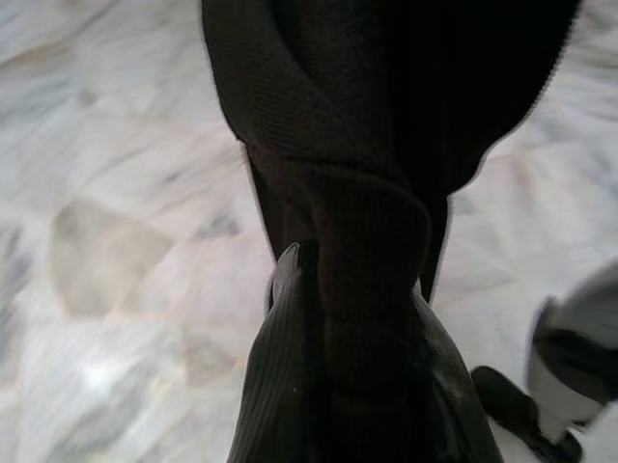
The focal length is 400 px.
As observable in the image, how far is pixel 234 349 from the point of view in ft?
2.496

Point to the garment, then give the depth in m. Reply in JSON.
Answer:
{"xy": [387, 116], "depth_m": 0.064}

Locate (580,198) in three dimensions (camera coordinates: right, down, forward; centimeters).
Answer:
(61.2, -8.5, 89.6)

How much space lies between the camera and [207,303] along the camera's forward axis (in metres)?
0.813

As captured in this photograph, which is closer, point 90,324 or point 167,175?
point 90,324

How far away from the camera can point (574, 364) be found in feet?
1.151

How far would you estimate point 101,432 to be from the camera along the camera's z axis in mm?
696

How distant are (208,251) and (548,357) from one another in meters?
0.682

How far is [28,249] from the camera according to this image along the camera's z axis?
901mm

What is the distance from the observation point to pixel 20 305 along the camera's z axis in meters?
0.836

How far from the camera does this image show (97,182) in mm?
984

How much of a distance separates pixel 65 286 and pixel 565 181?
1152mm

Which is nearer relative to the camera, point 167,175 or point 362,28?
point 362,28

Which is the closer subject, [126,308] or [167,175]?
[126,308]

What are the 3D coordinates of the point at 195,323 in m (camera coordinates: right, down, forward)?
(-0.234, 0.178, 0.793)

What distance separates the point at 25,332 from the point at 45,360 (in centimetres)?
8.6

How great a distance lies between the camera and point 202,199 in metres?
0.942

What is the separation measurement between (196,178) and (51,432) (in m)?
0.586
